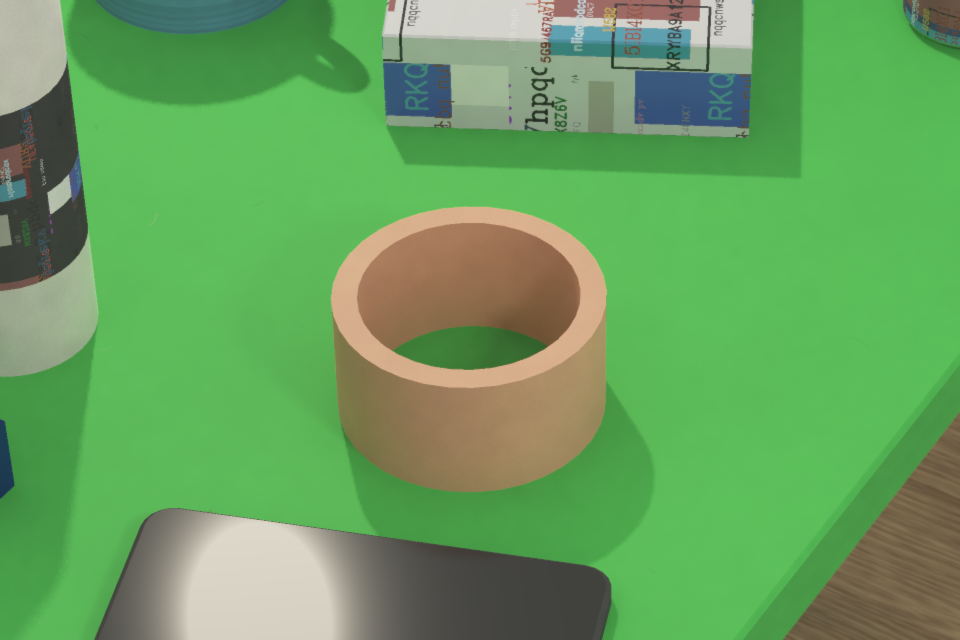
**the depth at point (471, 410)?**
3.7 feet

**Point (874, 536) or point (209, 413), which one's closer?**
point (209, 413)

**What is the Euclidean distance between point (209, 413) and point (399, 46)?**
0.6 feet

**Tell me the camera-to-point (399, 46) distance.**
4.2 feet

